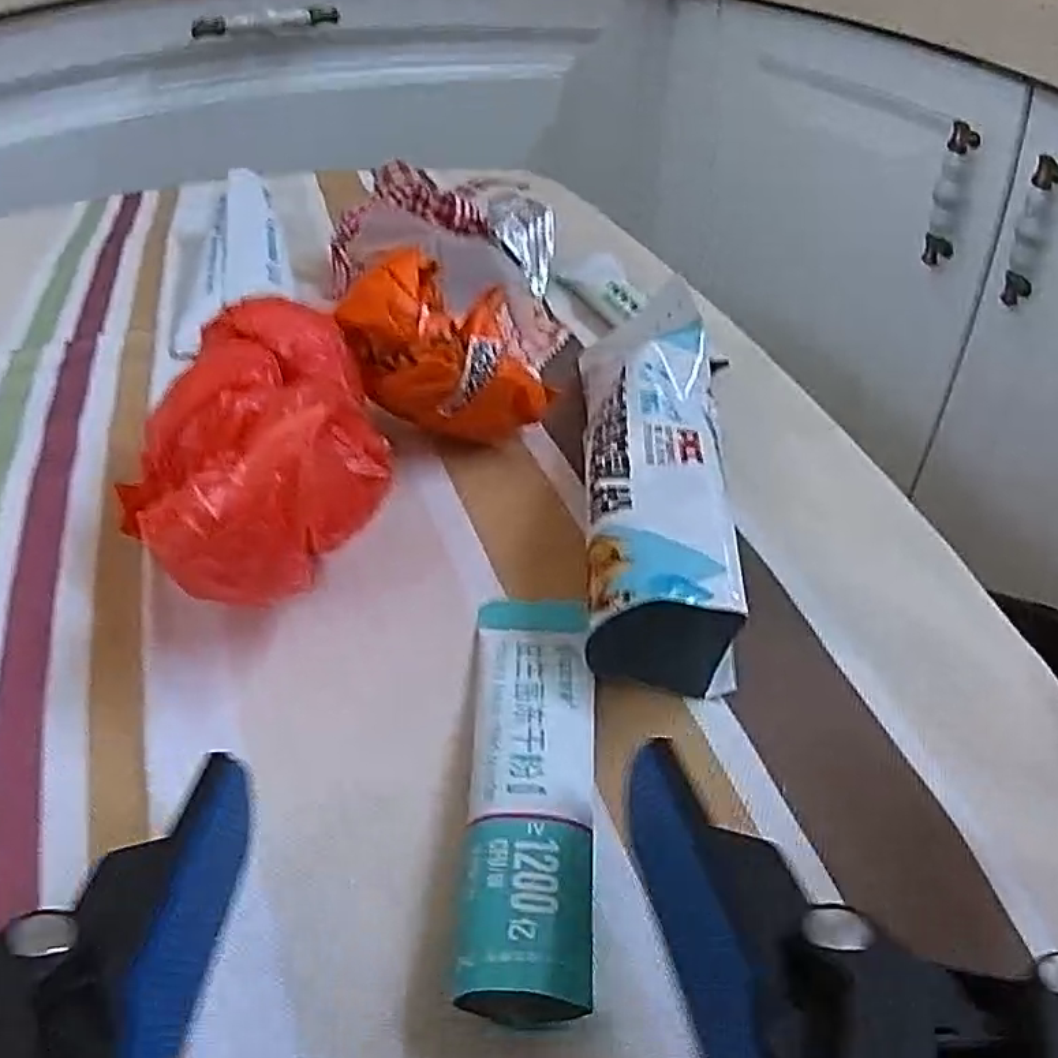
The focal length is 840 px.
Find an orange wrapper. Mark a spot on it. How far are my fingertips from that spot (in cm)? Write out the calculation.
Where the fingertips would meet: at (435, 780), depth ~ 13.1 cm
Orange wrapper: at (442, 373), depth ~ 19.1 cm
Ahead = object depth - fingertip depth = 19.1 - 13.1 = 6.0 cm
Right of the fingertips ~ 0.2 cm
Down from the fingertips ~ -7.8 cm
Total distance = sqrt(ahead**2 + right**2 + down**2) = sqrt(6.0**2 + 0.2**2 + (-7.8)**2) = 9.8 cm
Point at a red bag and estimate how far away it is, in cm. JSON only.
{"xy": [269, 466], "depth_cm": 13.7}
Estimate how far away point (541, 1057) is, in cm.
10.3
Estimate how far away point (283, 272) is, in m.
0.284
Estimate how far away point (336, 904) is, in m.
0.121
